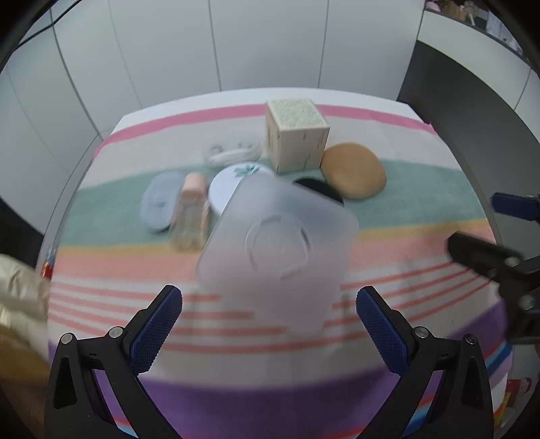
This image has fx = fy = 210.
Please work out how wide the frosted square plastic lid near [276, 255] is. Measure in centimeters.
7.9

In this picture, how far from the camera is the cardboard box near [297, 128], in centimeters?
13.9

please estimate depth for the frosted square plastic lid near [276, 255]
Measure in centimeters.
11.2

The frosted square plastic lid near [276, 255] is how far from the cardboard box near [297, 128], in centimeters?
9.4

